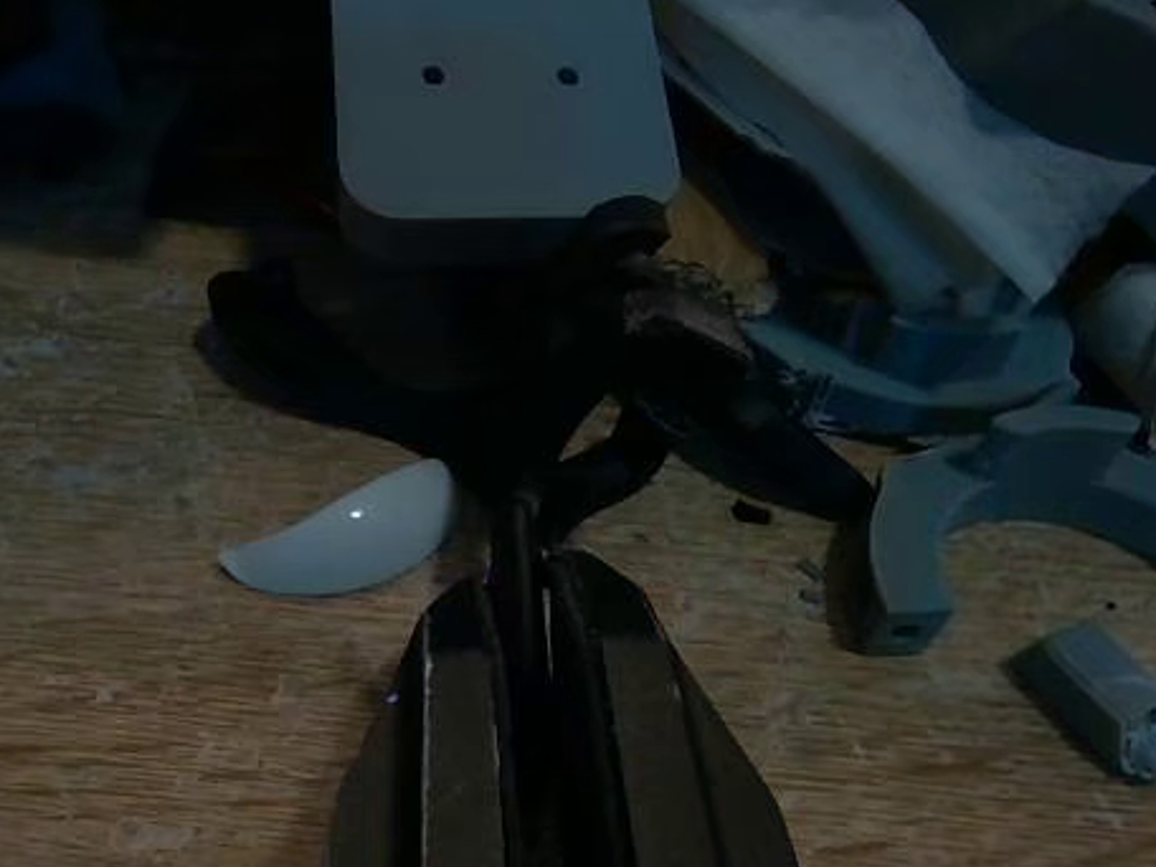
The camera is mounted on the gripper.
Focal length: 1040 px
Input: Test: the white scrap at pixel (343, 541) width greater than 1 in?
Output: No.
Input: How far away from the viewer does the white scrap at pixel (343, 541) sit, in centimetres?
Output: 13.2 cm.
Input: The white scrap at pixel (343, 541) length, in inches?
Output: 1.1 in.
